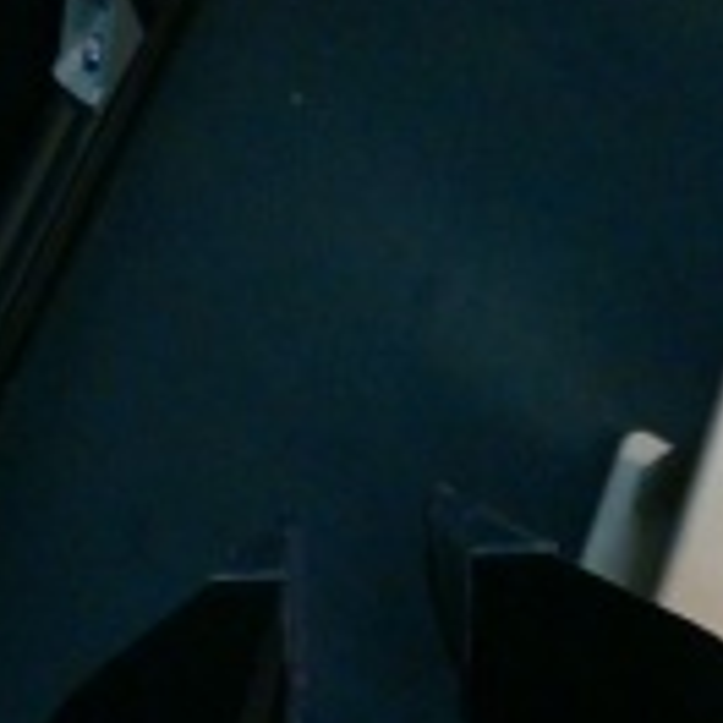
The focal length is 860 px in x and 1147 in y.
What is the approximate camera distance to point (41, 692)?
13.94 inches

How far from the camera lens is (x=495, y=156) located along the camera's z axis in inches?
15.03

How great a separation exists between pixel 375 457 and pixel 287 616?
242mm

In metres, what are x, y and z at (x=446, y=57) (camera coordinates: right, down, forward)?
(0.038, -0.102, 0.391)

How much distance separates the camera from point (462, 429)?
1.185 ft

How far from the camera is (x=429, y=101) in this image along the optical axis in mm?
387

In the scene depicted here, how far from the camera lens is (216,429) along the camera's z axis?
1.205 feet

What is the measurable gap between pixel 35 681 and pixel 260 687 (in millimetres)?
297

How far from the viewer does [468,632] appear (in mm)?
120

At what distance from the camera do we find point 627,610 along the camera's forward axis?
0.323 feet

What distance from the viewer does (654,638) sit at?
9.1 cm

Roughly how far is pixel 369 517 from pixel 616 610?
265 millimetres

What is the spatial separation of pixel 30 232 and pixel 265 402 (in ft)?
0.37

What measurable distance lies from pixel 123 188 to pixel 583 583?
1.062 ft

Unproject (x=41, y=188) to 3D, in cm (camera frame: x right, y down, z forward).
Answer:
(-13.4, -5.4, 35.6)

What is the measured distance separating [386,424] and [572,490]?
8.0 centimetres

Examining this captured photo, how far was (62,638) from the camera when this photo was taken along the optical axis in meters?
0.36

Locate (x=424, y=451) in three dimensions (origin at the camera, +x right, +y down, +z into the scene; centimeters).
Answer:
(2.6, 2.9, 36.2)
